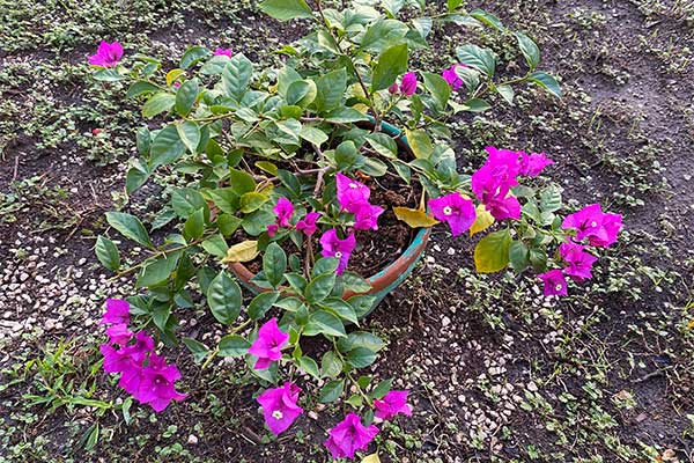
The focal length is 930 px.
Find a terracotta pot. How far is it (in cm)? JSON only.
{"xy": [379, 278], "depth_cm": 129.4}
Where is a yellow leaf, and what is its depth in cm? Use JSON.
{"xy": [414, 218], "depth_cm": 128.6}
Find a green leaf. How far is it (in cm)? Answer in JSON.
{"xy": [224, 299], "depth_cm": 112.0}
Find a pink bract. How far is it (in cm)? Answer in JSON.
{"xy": [159, 383], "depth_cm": 116.5}
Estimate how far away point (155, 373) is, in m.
1.15
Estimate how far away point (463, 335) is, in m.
1.53
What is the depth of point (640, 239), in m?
1.67
